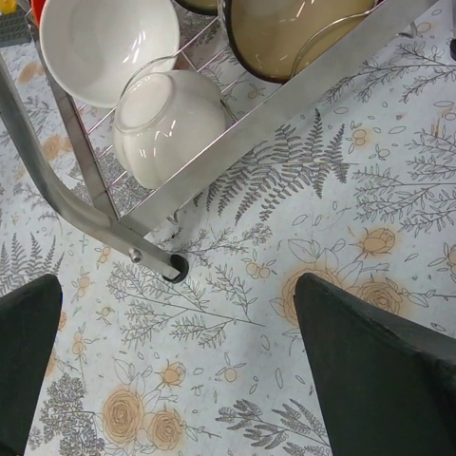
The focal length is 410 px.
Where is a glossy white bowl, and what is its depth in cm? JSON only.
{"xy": [168, 114], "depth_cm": 28.4}
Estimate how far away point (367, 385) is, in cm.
9.3
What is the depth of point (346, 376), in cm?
10.4
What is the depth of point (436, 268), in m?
0.24
